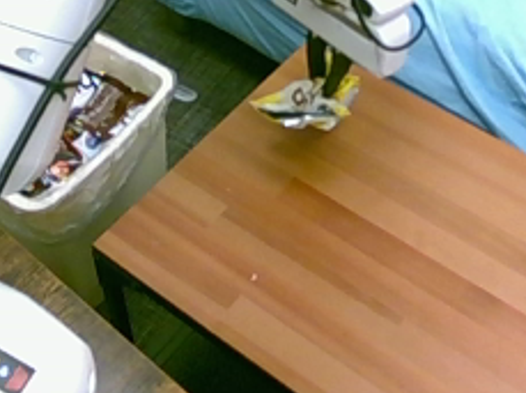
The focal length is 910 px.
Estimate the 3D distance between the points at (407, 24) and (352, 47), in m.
0.074
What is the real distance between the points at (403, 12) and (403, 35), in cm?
2.6
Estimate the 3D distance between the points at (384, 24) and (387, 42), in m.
0.021
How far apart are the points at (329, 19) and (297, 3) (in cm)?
5.6
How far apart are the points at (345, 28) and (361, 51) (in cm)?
3.3
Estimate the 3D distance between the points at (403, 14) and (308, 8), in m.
0.128
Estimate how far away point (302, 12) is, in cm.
112.1
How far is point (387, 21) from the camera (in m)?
1.016
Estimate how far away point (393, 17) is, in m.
1.012
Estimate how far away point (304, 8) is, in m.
1.114
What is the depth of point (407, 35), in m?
1.035
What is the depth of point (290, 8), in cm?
113.6
